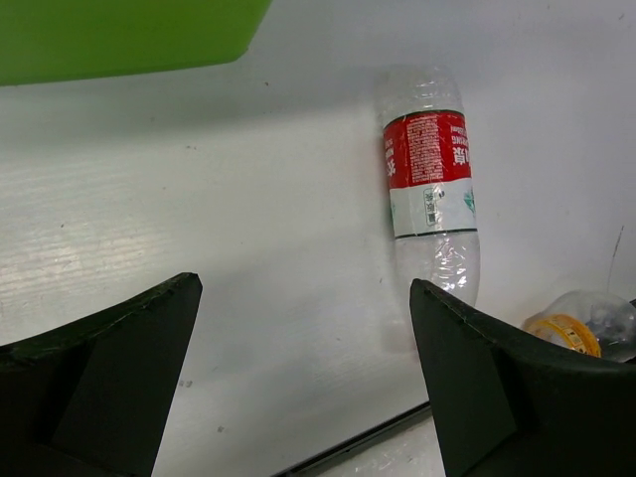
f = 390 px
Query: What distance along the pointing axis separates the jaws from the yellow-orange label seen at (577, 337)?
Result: 0.068 m
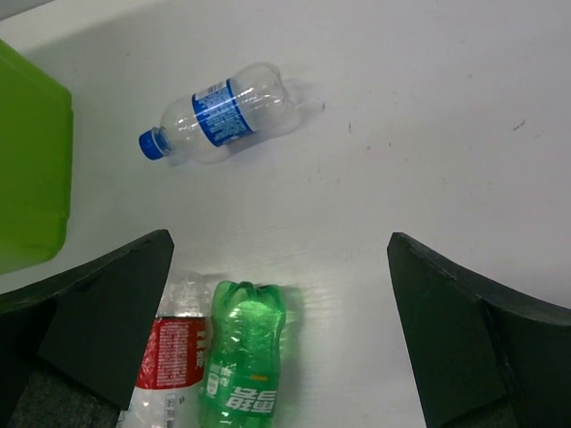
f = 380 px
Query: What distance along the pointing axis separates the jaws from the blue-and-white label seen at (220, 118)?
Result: 0.198 m
